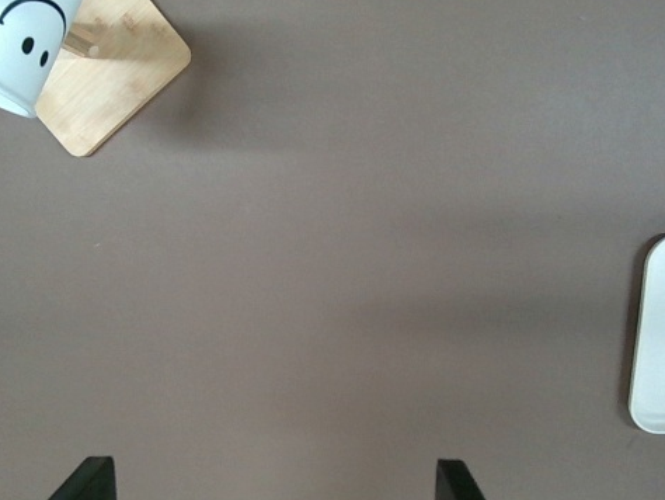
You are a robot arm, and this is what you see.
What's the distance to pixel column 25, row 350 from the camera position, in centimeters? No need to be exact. 59 cm
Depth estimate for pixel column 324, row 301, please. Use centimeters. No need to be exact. 58 cm
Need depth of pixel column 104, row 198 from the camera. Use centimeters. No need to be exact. 56 cm
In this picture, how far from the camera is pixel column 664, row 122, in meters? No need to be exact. 0.55 m
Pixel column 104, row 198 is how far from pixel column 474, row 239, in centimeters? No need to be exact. 39 cm
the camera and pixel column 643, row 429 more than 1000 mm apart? no
